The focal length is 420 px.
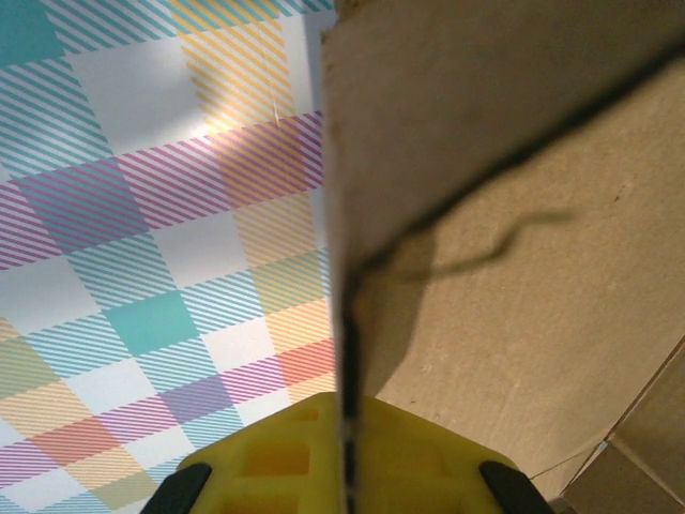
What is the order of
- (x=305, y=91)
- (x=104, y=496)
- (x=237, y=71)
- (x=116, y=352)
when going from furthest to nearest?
(x=104, y=496), (x=116, y=352), (x=305, y=91), (x=237, y=71)

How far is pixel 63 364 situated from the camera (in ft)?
1.678

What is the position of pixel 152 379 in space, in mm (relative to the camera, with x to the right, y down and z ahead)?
(-256, 167, 577)

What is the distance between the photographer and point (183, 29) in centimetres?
34.7

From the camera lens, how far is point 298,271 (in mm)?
546

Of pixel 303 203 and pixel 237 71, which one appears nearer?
pixel 237 71

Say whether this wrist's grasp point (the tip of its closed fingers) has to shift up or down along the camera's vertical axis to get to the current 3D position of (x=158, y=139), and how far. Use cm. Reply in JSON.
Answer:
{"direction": "up", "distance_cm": 14.6}

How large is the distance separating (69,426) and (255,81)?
1.738ft

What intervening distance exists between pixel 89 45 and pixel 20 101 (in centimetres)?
7.4

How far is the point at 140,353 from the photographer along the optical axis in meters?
0.542

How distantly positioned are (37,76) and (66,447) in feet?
1.700

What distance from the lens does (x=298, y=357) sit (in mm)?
650

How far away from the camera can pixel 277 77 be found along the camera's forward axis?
39.3cm

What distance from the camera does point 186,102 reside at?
0.381 meters

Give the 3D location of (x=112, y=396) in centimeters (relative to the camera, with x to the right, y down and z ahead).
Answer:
(-30.8, 18.9, 57.2)

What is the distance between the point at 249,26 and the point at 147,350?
0.407m

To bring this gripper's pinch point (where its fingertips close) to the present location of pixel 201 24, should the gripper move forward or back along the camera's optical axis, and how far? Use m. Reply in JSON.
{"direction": "forward", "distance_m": 0.256}

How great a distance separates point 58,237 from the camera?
1.363 ft

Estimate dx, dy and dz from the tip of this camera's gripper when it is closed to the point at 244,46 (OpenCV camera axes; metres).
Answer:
(-0.083, -0.222, 0.276)

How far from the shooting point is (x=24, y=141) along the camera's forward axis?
357 millimetres

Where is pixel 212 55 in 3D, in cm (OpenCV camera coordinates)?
(-10.9, -17.8, 36.5)

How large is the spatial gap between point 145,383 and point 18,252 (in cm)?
24.9

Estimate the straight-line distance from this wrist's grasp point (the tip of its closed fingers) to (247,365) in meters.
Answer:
0.562

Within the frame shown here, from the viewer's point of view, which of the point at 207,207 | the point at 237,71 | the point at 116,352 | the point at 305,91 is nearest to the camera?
the point at 237,71

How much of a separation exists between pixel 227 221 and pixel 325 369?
0.335m

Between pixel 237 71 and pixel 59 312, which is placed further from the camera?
pixel 59 312

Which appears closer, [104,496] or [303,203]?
[303,203]
